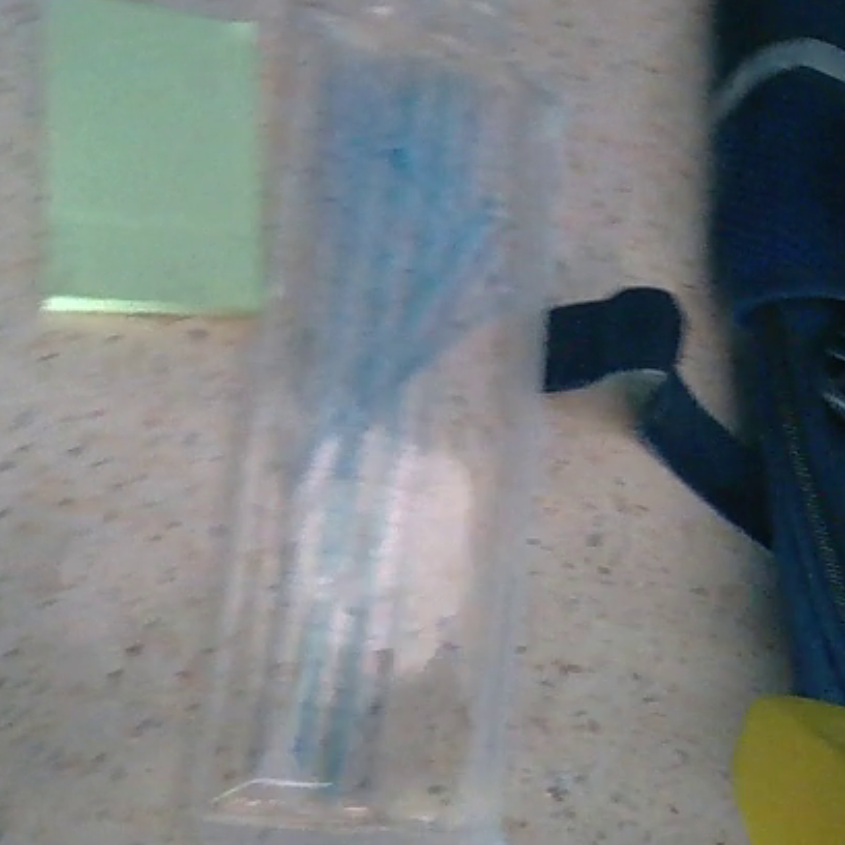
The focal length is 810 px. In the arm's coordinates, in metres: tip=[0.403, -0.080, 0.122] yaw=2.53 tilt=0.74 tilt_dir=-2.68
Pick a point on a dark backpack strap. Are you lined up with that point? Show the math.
Dark backpack strap: at (630, 340)
Where the gripper would land if lowered vertically: (150, 653)
Gap right in the picture ≈ 0.118 m
Gap up in the picture ≈ 0.080 m
Picture right, in the arm's axes = (cos(yaw), sin(yaw)) = (cos(2.53), sin(2.53)) = (-0.819, 0.574)
Picture up, in the arm's axes = (-sin(yaw), cos(yaw)) = (-0.574, -0.819)
Move = gap right × picture right + gap up × picture up = 0.118 × (-0.819, 0.574) + 0.080 × (-0.574, -0.819) = (-0.143, 0.002) m
Target = tip + move = (0.403, -0.080) + (-0.143, 0.002) = (0.260, -0.078) m
Distance to move = √((-0.143)² + 0.002²) = 0.143 m
Lined up (within 0.02 m)? 0.143 ≥ 0.02, so no
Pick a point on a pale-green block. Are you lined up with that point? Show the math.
Pale-green block: at (156, 152)
Where the gripper would land if lowered vertically: (150, 653)
Gap right in the picture ≈ -0.006 m
Gap up in the picture ≈ 0.119 m
Picture right, in the arm's axes = (cos(yaw), sin(yaw)) = (cos(2.53), sin(2.53)) = (-0.819, 0.574)
Picture up, in the arm's axes = (-sin(yaw), cos(yaw)) = (-0.574, -0.819)
Move = gap right × picture right + gap up × picture up = -0.006 × (-0.819, 0.574) + 0.119 × (-0.574, -0.819) = (-0.063, -0.101) m
Target = tip + move = (0.403, -0.080) + (-0.063, -0.101) = (0.340, -0.181) m
Distance to move = √((-0.063)² + (-0.101)²) = 0.119 m
Lined up (within 0.02 m)? 0.119 ≥ 0.02, so no
